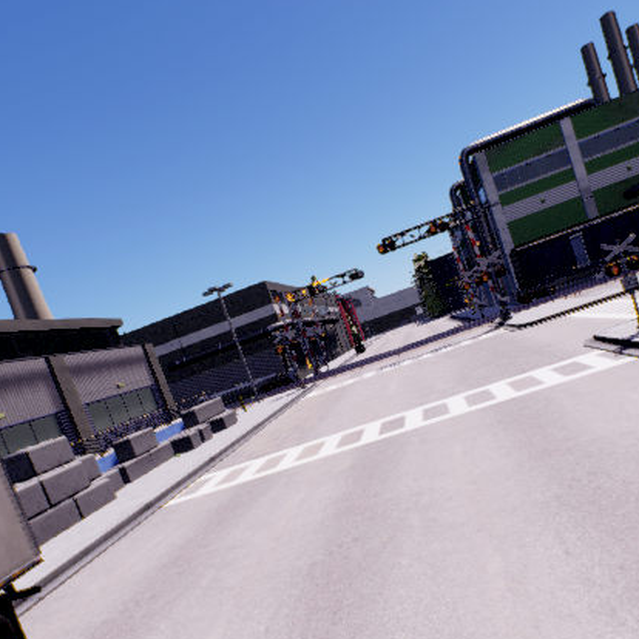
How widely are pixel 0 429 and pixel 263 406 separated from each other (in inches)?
721

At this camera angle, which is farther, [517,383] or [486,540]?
[517,383]

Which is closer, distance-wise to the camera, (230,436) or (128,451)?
(128,451)

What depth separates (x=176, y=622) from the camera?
6.94 m

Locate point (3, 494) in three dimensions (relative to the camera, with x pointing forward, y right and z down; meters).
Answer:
(8.34, -5.25, 2.98)

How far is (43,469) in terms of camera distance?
17.1 metres

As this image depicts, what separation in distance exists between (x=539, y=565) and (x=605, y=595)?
89 centimetres

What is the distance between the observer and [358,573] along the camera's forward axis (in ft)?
21.1

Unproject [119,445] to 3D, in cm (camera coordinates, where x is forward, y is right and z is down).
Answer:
(2218, -887, 575)

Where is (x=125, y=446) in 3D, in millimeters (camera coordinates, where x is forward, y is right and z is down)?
(22119, -8583, 5804)

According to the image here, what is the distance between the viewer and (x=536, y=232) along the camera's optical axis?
46.9 meters

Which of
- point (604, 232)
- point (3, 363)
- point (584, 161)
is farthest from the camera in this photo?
point (584, 161)

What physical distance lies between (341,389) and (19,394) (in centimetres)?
1704

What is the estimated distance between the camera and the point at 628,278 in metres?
14.9

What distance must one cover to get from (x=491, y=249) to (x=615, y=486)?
33.5m

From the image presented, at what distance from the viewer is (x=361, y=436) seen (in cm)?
1518

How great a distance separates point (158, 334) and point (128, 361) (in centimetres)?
2627

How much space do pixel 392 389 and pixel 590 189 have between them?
35.0 meters

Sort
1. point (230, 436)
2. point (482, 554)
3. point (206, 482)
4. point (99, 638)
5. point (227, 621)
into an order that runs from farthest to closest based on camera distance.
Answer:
point (230, 436) → point (206, 482) → point (99, 638) → point (227, 621) → point (482, 554)

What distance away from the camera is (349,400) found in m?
24.6

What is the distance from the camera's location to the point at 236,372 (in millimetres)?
47961

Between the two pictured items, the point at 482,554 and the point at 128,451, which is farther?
the point at 128,451

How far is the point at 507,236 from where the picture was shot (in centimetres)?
4727
